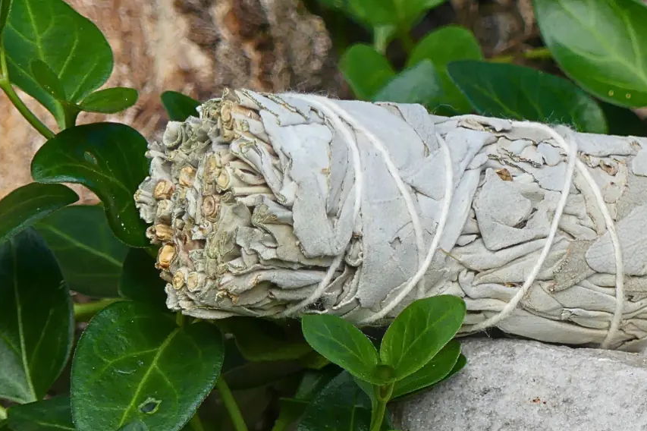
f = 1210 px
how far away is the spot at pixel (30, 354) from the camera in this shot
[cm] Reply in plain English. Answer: The camera is 25.8 cm from the spot at pixel (30, 354).
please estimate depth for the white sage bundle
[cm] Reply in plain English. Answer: The white sage bundle sits about 23.3 cm away.
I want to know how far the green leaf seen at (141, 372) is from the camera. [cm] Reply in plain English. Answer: Its depth is about 23.0 cm.
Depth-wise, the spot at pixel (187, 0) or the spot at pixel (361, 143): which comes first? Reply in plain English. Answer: It's the spot at pixel (361, 143).
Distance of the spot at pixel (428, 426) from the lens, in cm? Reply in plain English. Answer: I'd estimate 23.6 cm.
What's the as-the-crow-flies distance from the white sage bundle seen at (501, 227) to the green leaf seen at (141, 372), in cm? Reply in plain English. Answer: Somewhere around 7.4 cm.
